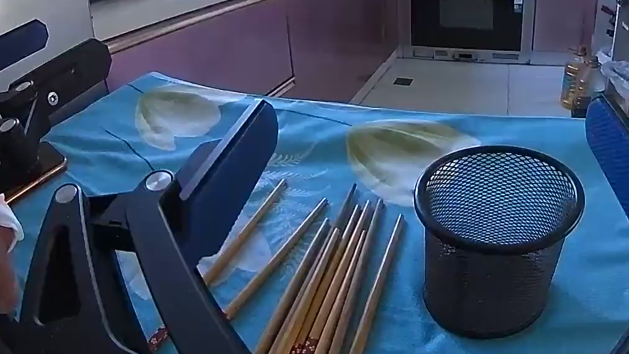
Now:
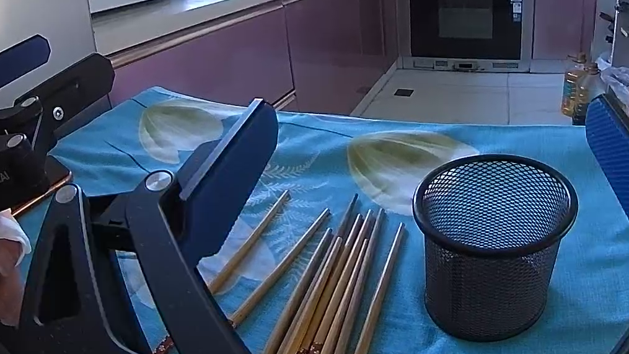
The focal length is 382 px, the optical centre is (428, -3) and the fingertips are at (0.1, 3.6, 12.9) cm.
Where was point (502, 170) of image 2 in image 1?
[506, 162]
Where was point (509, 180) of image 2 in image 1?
[513, 173]
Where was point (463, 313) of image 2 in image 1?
[465, 310]
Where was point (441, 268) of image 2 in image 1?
[442, 263]
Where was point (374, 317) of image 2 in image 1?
[372, 312]
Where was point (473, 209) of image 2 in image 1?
[476, 202]
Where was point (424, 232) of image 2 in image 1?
[425, 225]
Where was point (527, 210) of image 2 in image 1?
[531, 204]
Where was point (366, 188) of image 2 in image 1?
[365, 178]
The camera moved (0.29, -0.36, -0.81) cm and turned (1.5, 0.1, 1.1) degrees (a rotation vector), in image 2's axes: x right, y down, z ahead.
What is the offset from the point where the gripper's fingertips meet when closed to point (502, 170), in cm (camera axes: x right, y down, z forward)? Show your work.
Same point in image 1: (506, 162)
Lens distortion: too large to triangulate
Estimated depth ~ 21.4 cm
Right of the camera ~ 4.6 cm
Down from the camera ~ 10.6 cm
From the fingertips = (right, down, depth) - fingertips = (4.6, 10.6, 21.4) - (0.1, 3.6, 12.9) = (4.5, 7.0, 8.5) cm
If I closed now, would that point be between the fingertips? no
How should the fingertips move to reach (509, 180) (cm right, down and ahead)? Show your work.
Same point in image 1: (513, 173)
Lens distortion: too large to triangulate
Estimated depth ~ 21.0 cm
Right of the camera ~ 4.9 cm
Down from the camera ~ 11.2 cm
From the fingertips = (right, down, depth) - fingertips = (4.9, 11.2, 21.0) - (0.1, 3.6, 12.9) = (4.8, 7.6, 8.1) cm
If I closed now, would that point be between the fingertips? no
